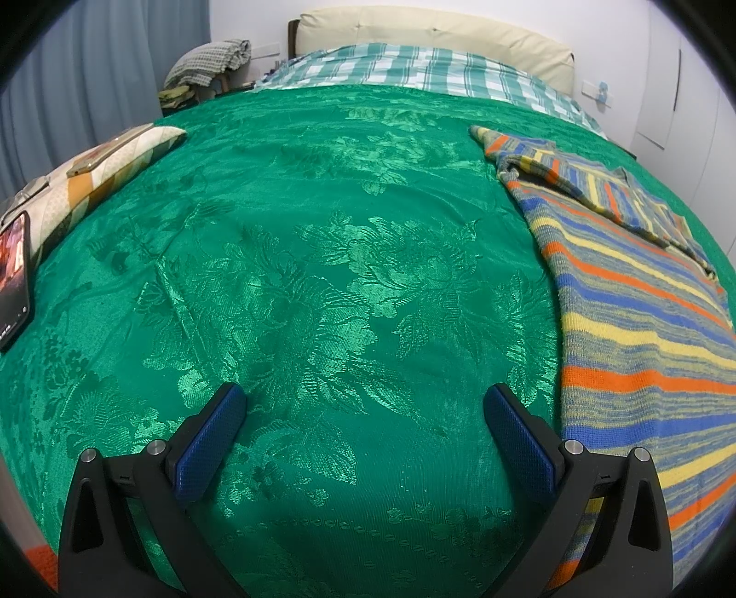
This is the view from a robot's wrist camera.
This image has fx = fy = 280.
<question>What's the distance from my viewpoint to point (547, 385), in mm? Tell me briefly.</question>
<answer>From the viewpoint of this photo, point (547, 385) is 105 millimetres away.</answer>
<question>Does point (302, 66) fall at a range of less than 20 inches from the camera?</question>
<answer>nope</answer>
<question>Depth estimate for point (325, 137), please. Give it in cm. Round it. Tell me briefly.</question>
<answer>Point (325, 137) has a depth from the camera of 29 centimetres.</answer>
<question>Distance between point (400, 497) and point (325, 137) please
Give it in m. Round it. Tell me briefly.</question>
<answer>As the crow flies, point (400, 497) to point (325, 137) is 0.35 metres.</answer>
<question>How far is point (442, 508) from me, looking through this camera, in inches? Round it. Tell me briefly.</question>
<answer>The camera is separated from point (442, 508) by 3 inches.</answer>
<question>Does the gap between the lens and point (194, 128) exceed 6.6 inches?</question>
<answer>yep</answer>
